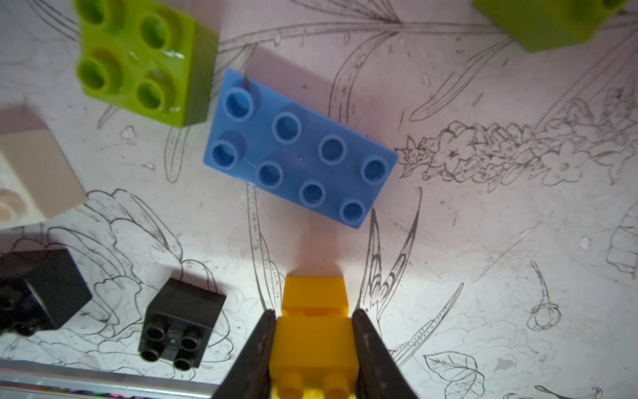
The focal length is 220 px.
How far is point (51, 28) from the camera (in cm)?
8.1
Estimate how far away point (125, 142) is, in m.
0.096
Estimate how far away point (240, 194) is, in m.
0.105
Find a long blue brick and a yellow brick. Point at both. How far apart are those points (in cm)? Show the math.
Long blue brick: pixel (277, 146), depth ≈ 7.7 cm
Yellow brick: pixel (313, 295), depth ≈ 10.9 cm
Gap in the image plane ≈ 6.2 cm
Depth gap = 10.9 - 7.7 = 3.2 cm
Total distance = sqrt(gap in the image plane^2 + depth gap^2) = sqrt(6.2^2 + 3.2^2) = 7.0 cm
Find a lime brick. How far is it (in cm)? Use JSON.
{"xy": [145, 68], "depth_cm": 6.8}
